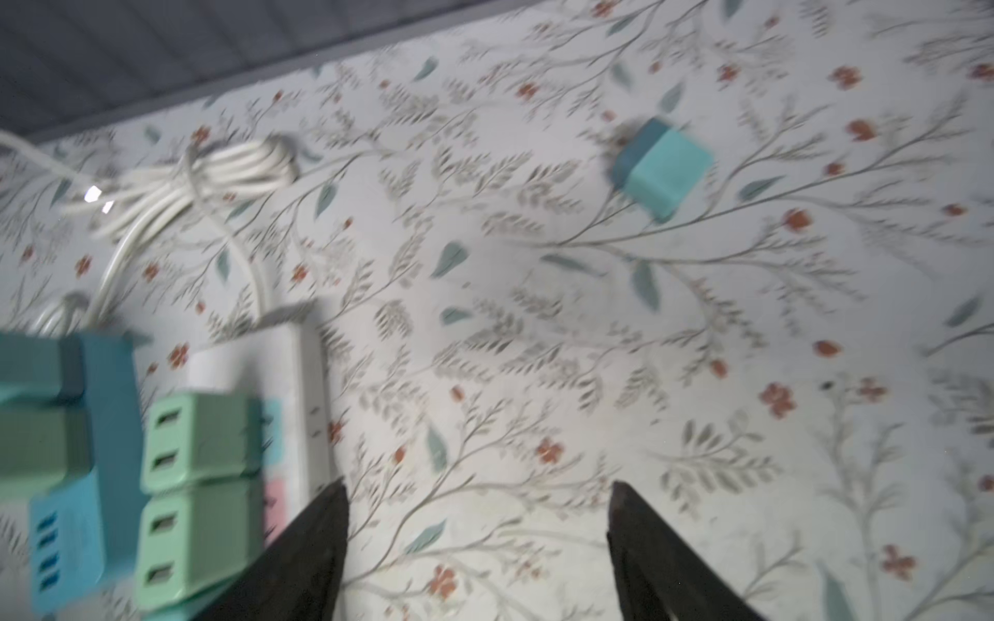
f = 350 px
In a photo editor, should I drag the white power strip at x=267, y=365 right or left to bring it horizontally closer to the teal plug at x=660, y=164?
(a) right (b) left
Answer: (a)
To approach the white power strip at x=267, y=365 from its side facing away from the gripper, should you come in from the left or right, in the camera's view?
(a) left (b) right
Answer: (a)
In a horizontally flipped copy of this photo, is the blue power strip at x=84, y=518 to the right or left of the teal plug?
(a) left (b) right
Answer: (b)
